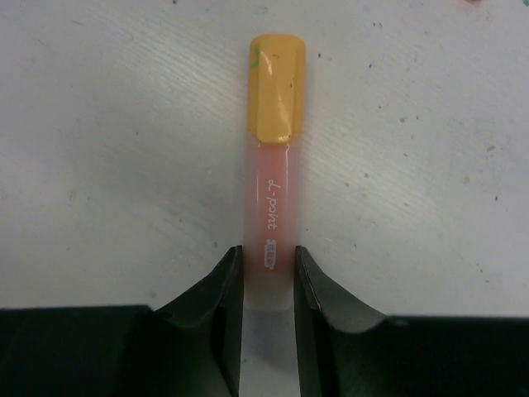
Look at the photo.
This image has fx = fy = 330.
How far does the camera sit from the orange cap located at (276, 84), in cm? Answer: 13.1
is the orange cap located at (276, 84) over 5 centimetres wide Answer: no
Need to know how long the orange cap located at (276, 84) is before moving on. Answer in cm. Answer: 4.3
